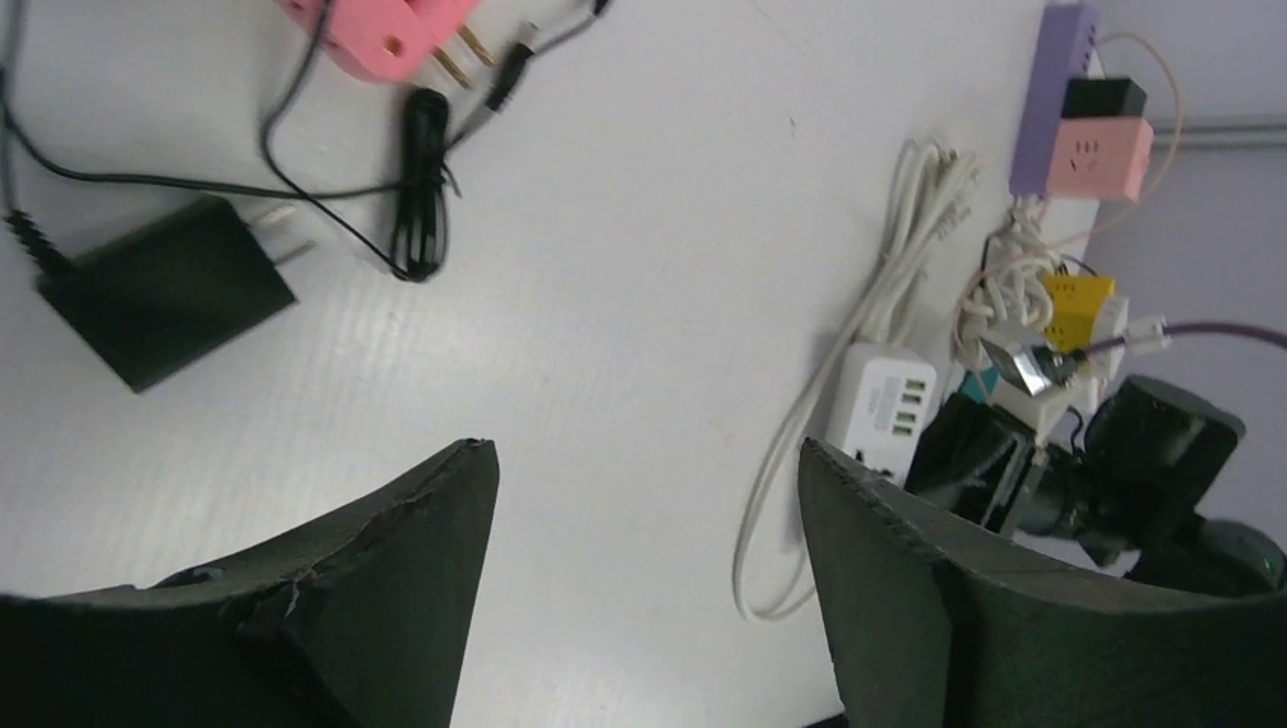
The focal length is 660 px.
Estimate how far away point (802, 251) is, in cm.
41.1
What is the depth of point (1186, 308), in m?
0.789
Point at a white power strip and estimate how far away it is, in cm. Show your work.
Position in the image: (882, 408)
Endpoints: (835, 400), (925, 422)
Span in the image = √((925 − 835)² + (422 − 400)²) = 93 px
True span ≈ 6.4 cm
Depth = focal length × true span ÷ span in the image = 660 × 6.4 ÷ 93 = 45.4 cm
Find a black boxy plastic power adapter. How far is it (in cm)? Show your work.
Position in the image: (176, 287)
Endpoints: (130, 233), (203, 356)
Span in the image = √((203 − 130)² + (356 − 233)²) = 143 px
True span ≈ 3.5 cm
Depth = focal length × true span ÷ span in the image = 660 × 3.5 ÷ 143 = 16.2 cm
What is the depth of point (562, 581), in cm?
32.8
